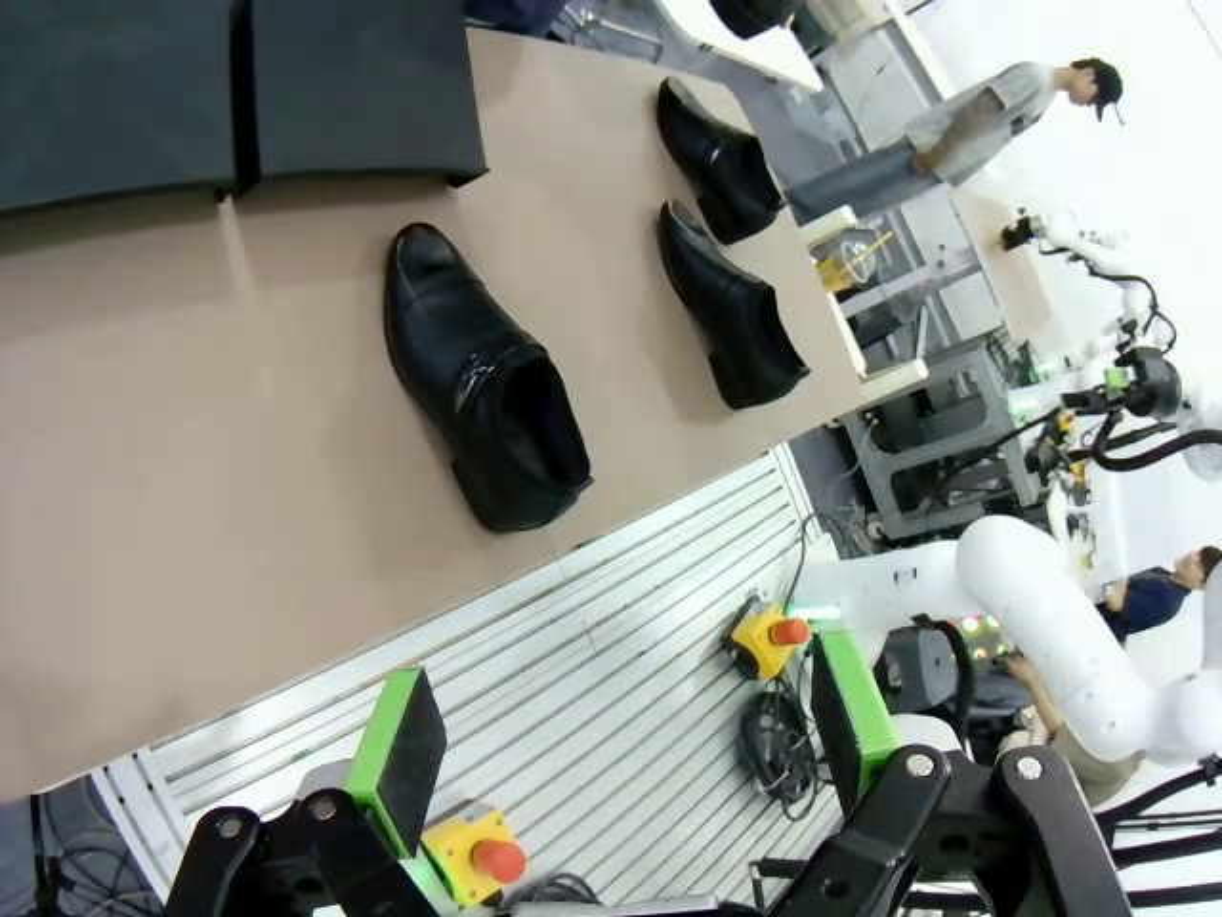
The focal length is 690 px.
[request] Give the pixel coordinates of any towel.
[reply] I don't see any towel in this image.
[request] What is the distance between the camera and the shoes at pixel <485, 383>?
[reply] 19.5 inches
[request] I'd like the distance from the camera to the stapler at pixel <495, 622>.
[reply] I can't answer that: there isn't a stapler in the photo.
